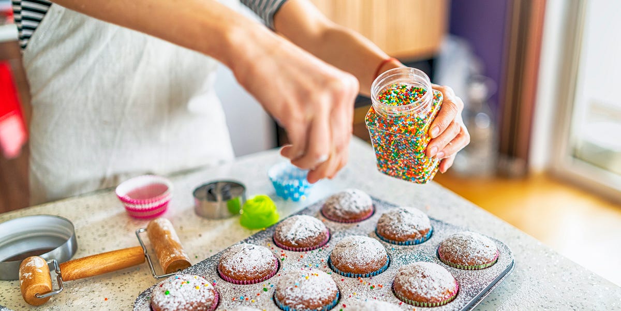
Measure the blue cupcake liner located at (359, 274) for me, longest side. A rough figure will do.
6cm
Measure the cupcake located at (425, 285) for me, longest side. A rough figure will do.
7cm
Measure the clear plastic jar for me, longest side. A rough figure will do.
13cm
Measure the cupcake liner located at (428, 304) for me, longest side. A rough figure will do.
6cm
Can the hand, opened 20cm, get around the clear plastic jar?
yep
